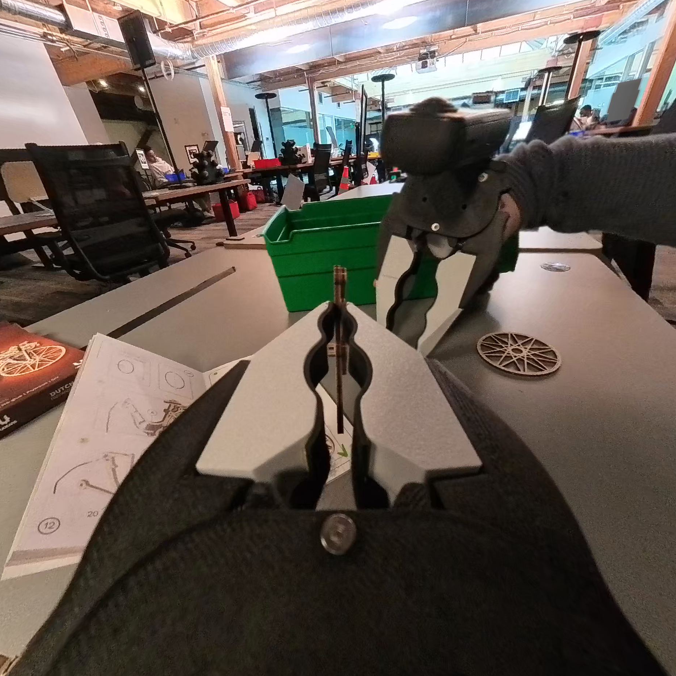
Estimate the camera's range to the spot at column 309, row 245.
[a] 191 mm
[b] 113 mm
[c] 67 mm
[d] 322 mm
d
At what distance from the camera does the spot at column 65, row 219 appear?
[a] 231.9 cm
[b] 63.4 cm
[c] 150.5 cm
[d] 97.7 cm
c
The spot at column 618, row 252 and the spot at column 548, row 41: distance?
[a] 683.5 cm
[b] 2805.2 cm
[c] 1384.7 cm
a
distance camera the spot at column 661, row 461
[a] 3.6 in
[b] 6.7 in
b
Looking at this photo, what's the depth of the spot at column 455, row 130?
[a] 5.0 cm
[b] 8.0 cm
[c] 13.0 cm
c
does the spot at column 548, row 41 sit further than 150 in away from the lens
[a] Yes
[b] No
a
